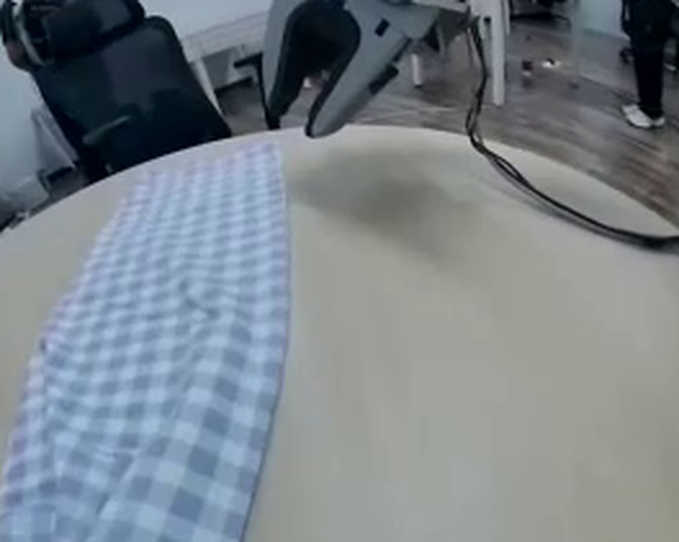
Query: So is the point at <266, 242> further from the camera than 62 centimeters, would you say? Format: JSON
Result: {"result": false}
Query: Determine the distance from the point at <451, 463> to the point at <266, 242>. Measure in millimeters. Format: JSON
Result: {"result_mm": 204}
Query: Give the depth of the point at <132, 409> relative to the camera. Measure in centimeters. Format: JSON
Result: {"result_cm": 18.0}
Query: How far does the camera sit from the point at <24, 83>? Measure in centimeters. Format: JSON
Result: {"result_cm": 280.6}
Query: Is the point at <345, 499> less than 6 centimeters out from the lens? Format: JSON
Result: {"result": false}
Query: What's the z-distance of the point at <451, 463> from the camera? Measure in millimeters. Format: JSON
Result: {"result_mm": 158}
